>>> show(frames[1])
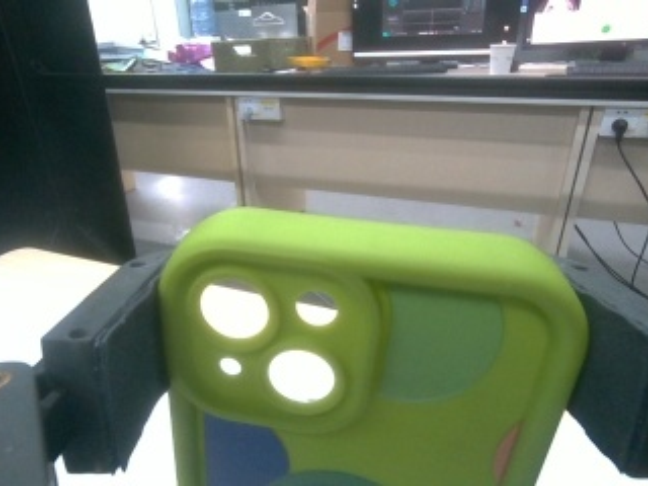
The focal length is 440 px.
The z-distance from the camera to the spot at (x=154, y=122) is 6 ft.
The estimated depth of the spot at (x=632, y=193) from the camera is 4 ft.
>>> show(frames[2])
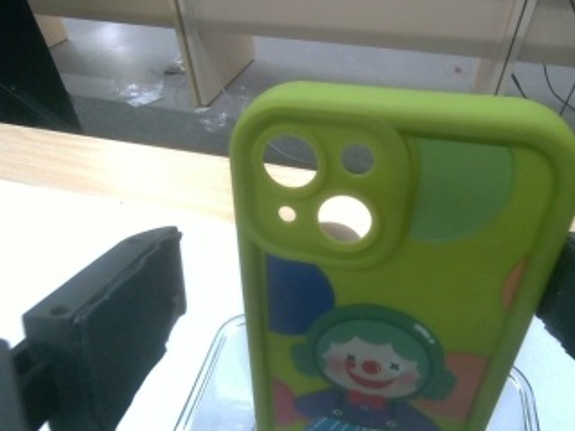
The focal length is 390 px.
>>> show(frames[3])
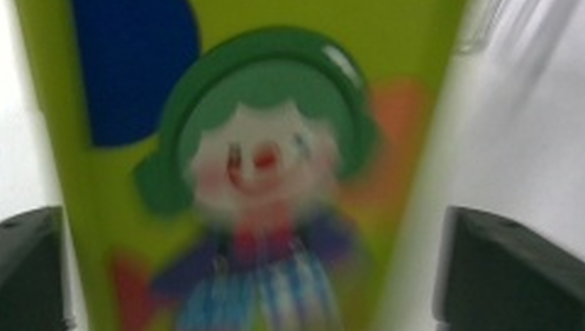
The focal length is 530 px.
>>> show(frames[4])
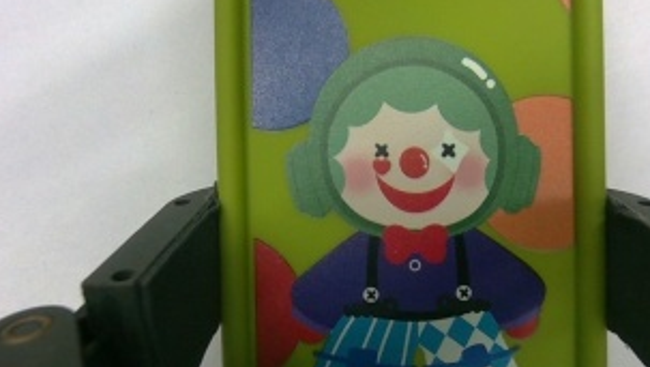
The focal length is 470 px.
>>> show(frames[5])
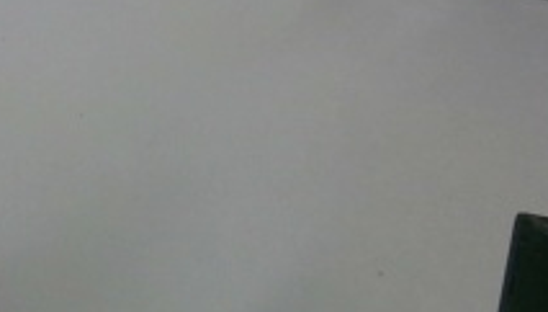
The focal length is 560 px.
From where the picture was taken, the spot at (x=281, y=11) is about 1 ft away.
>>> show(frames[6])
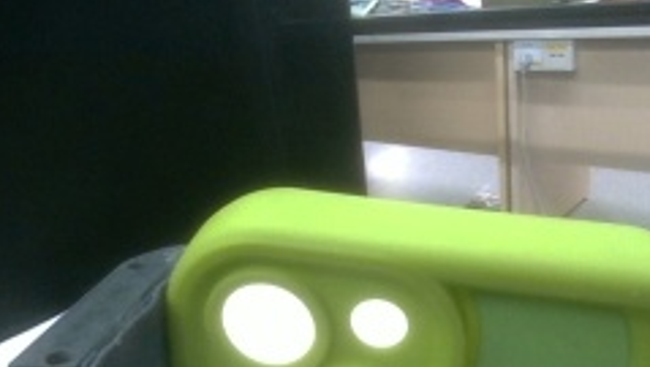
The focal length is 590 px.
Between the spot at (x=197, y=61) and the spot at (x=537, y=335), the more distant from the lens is the spot at (x=197, y=61).
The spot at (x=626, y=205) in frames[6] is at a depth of 7 ft.
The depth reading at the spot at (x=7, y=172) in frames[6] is 4 ft.
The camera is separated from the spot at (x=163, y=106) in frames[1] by 6 ft.
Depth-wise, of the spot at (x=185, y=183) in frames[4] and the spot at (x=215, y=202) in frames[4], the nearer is the spot at (x=215, y=202) in frames[4].
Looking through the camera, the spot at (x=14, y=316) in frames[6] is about 4 ft away.
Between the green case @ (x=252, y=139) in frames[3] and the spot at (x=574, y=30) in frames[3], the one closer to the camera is the green case @ (x=252, y=139) in frames[3].
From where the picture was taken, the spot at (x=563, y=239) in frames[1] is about 5 ft away.
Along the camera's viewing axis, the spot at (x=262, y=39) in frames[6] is 5 ft out.
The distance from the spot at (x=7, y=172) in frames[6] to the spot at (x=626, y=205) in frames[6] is 6 ft.
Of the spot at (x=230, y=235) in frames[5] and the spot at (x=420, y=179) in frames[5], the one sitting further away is the spot at (x=420, y=179) in frames[5].
